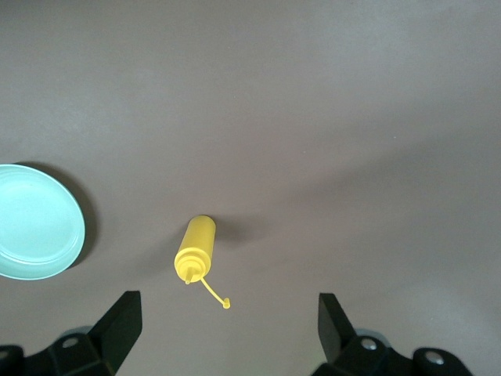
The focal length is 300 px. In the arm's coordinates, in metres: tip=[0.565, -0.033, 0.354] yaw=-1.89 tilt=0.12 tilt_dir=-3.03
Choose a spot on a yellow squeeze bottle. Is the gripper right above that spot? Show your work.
Yellow squeeze bottle: pixel (193, 258)
Going straight down, the gripper lands at: (232, 177)
Gap right in the image ≈ -0.052 m
Gap up in the image ≈ -0.077 m
Image right, in the arm's axes = (cos(yaw), sin(yaw)) = (cos(-1.89), sin(-1.89)) = (-0.314, -0.949)
Image up, in the arm's axes = (-sin(yaw), cos(yaw)) = (0.949, -0.314)
Move = gap right · image right + gap up · image up = -0.052 · (-0.314, -0.949) + (-0.077) · (0.949, -0.314) = (-0.057, 0.074) m
New position = tip + move = (0.565, -0.033) + (-0.057, 0.074) = (0.508, 0.041) m
Distance to move = √((-0.057)² + 0.074²) = 0.093 m
Lined up (within 0.02 m)? 0.093 ≥ 0.02, so no
